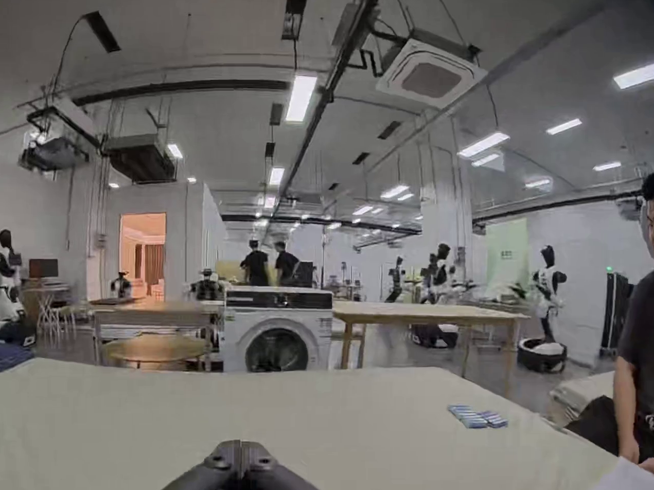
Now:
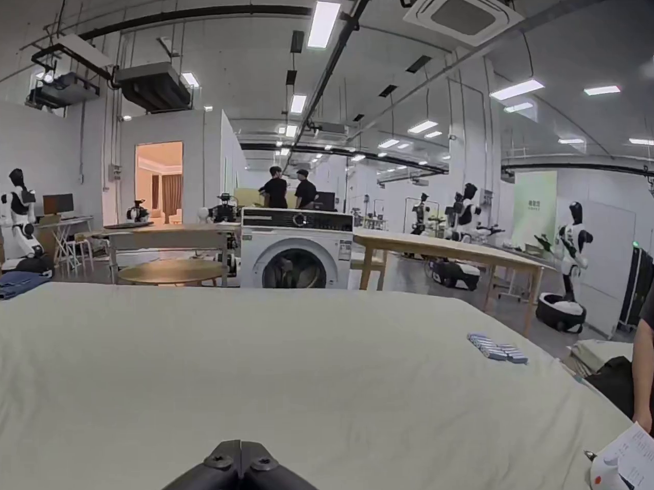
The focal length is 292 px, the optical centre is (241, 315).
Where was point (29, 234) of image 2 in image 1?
[13, 297]
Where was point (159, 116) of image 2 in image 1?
[144, 187]
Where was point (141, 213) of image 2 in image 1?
[125, 284]
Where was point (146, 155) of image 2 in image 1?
[131, 224]
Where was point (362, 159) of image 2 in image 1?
[338, 226]
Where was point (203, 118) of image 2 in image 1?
[186, 190]
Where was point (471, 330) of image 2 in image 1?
[452, 401]
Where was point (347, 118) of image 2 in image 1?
[323, 188]
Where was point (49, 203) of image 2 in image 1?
[34, 267]
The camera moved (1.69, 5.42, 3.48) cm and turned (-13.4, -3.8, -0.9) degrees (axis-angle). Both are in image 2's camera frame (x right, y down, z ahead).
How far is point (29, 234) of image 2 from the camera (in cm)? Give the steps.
Same point in image 1: (13, 297)
Lens distortion: too large to triangulate
Depth ≈ 306.2 cm
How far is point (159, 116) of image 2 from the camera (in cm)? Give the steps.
Same point in image 1: (144, 187)
Lens distortion: too large to triangulate
Depth ≈ 533.0 cm
